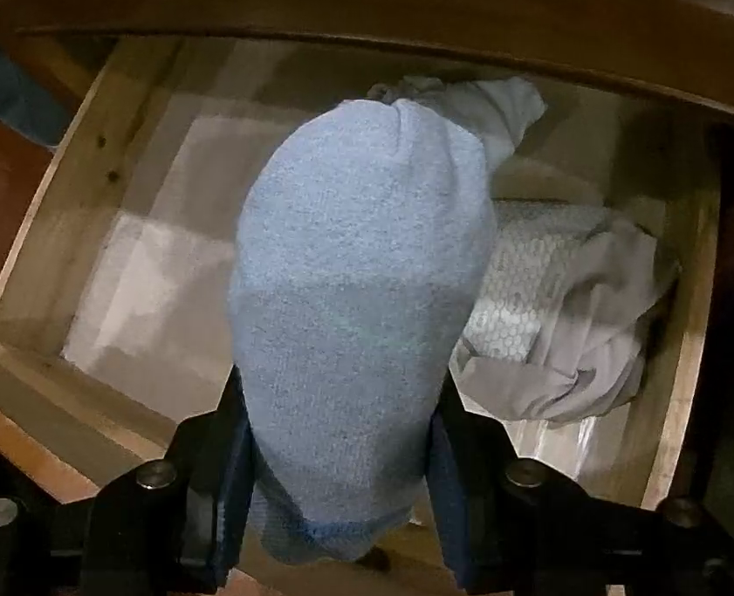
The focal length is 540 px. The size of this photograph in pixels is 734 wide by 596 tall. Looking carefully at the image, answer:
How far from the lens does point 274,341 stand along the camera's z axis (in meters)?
0.09

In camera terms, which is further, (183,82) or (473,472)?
(183,82)

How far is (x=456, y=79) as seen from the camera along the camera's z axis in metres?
0.29

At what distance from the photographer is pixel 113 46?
0.997 feet

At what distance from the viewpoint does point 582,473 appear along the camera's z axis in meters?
0.25

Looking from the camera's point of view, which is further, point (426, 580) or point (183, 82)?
point (183, 82)

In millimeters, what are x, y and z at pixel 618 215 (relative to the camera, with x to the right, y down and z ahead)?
(118, -36, 230)

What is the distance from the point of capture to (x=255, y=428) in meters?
0.10

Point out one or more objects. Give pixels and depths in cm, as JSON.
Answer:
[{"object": "open wooden drawer", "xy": [39, 253], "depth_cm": 29.0}, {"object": "rolled light blue garment", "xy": [362, 269], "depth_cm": 9.0}]

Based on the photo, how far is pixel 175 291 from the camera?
32.2 centimetres

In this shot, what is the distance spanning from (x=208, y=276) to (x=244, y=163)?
78 millimetres

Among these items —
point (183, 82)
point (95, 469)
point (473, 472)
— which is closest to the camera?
point (473, 472)

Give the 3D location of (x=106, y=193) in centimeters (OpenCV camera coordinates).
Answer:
(-17.9, -6.9, 33.3)

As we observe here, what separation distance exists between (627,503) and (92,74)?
1.282ft

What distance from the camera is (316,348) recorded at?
9.4cm

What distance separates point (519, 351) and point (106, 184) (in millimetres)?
281

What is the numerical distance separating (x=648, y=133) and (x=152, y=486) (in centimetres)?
31.1

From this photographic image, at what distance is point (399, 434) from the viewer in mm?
102
